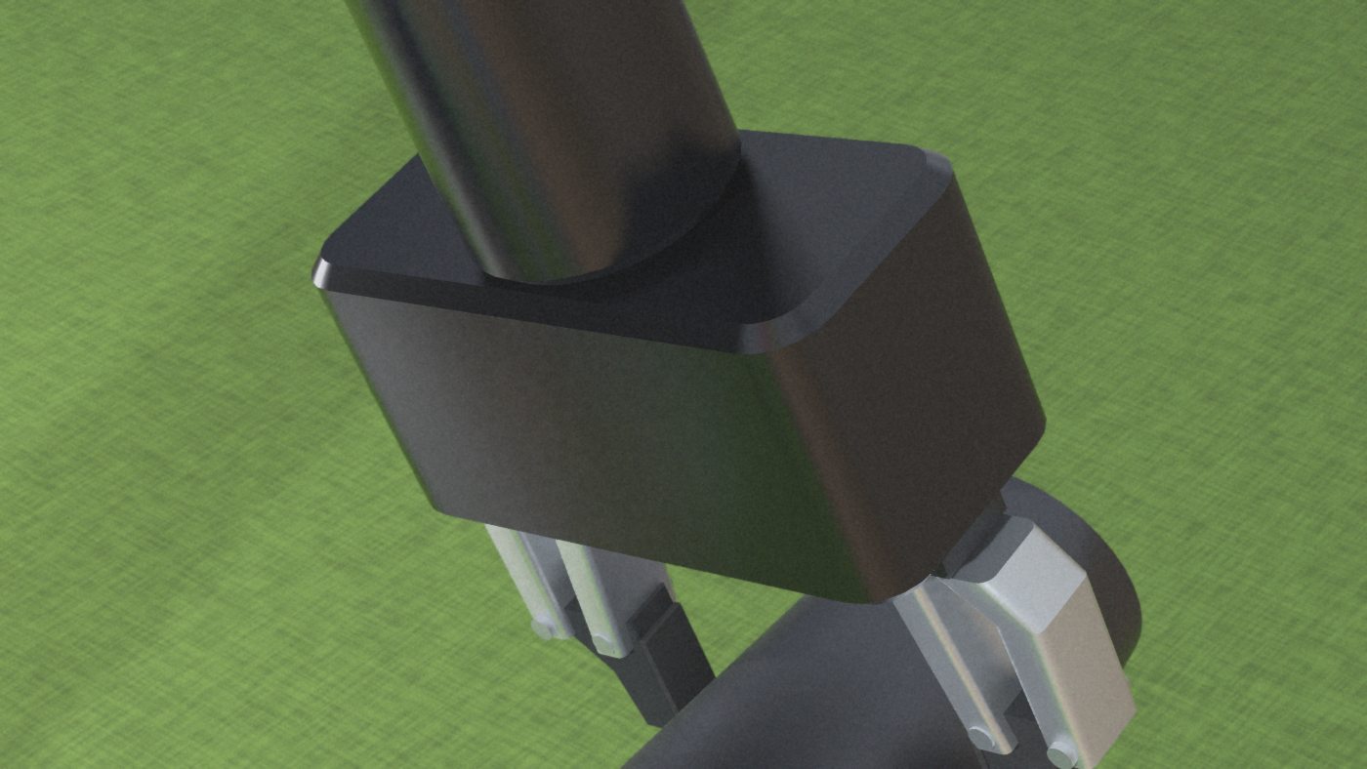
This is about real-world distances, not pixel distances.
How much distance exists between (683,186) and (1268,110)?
3.506 feet

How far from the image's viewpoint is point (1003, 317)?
1.469ft

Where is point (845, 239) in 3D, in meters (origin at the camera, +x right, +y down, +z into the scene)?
(0.022, -0.020, 0.426)

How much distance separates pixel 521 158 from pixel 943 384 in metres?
0.068

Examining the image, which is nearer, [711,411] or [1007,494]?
[711,411]

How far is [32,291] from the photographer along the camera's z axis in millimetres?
1364

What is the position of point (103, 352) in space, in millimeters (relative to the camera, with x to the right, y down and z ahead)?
(-248, -14, 1318)

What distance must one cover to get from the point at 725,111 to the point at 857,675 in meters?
0.103

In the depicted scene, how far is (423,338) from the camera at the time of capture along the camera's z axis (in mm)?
467

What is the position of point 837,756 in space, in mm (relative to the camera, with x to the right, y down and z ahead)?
(24, 59, 487)

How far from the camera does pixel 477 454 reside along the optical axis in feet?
1.574

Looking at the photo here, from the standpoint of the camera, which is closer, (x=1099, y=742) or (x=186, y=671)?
(x=1099, y=742)

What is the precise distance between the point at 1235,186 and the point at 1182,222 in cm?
4.2

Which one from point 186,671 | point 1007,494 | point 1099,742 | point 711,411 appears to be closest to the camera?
point 711,411

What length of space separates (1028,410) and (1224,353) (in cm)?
84.8

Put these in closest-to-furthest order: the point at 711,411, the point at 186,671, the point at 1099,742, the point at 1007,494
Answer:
1. the point at 711,411
2. the point at 1099,742
3. the point at 1007,494
4. the point at 186,671

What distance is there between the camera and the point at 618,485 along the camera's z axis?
0.460 m

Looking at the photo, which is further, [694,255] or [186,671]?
[186,671]

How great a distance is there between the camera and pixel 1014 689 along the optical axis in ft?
1.557

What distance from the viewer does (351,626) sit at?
3.765 feet

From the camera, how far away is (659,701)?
1.763ft

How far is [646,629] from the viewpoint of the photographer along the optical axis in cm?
52.9
